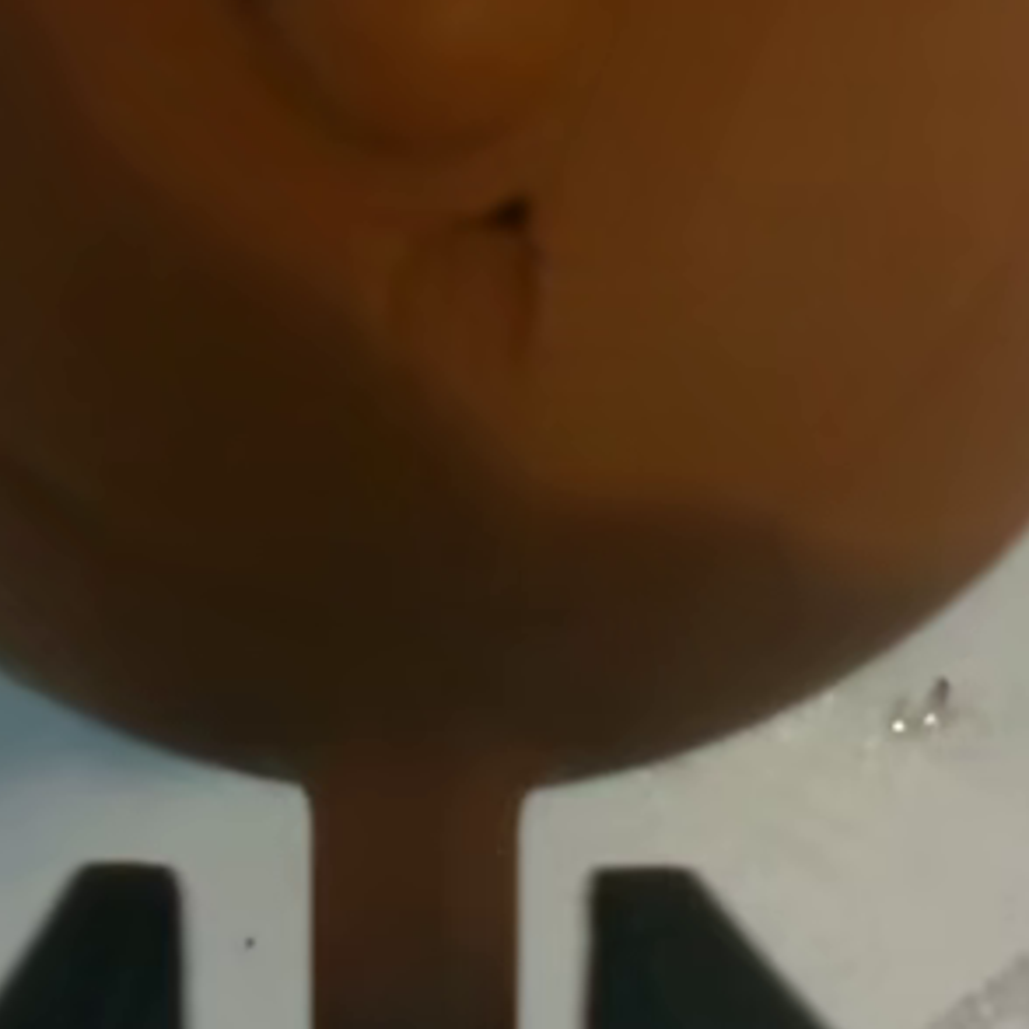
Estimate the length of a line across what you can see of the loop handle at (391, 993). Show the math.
Real size ≈ 1.0 cm
Edge pixels: (312, 991), (515, 998)
Size in the image = √((515 − 312)² + (998 − 991)²) = 203 px
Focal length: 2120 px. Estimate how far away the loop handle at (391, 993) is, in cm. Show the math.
Depth = focal length × real size / size in the image = 2120 × 1.0 / 203 = 10.4 cm
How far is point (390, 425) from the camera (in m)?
0.10
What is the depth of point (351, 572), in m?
0.10
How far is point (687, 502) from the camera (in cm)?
9.8
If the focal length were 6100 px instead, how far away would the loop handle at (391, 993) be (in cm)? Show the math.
Depth = focal length × real size / size in the image = 6100 × 1.0 / 203 = 30.0 cm
